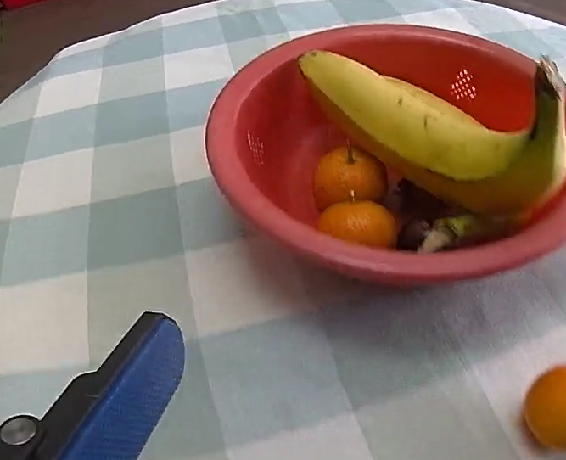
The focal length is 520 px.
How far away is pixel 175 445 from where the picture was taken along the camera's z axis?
8.30 inches

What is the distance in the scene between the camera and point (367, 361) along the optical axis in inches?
9.07

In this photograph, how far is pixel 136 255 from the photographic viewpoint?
0.936 ft

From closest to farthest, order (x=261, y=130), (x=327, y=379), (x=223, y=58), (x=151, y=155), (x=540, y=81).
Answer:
1. (x=540, y=81)
2. (x=327, y=379)
3. (x=261, y=130)
4. (x=151, y=155)
5. (x=223, y=58)

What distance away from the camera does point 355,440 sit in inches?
8.07

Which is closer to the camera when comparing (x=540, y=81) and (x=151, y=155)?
(x=540, y=81)

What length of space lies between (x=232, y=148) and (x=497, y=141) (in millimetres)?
124

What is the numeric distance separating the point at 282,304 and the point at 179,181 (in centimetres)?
11.4

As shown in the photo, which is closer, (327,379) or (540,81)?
(540,81)

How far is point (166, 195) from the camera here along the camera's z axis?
12.46 inches

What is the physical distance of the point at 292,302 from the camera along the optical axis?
0.257 m

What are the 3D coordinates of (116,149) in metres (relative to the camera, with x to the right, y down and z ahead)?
(-0.117, -0.052, 0.351)

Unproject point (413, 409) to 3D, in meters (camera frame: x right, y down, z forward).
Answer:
(0.053, 0.078, 0.212)

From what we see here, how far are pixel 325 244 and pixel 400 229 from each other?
6.8cm

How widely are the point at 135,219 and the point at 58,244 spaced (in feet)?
0.166

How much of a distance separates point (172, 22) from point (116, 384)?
1.527 ft

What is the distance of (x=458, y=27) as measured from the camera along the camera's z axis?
17.13 inches

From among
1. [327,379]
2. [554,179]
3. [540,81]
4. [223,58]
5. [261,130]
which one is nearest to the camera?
[540,81]

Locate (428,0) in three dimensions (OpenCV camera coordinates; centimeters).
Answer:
(14.0, -22.9, 47.3)

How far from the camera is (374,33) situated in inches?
12.74

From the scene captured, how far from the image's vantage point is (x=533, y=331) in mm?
228

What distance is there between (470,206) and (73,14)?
6.266ft

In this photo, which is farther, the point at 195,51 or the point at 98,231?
the point at 195,51
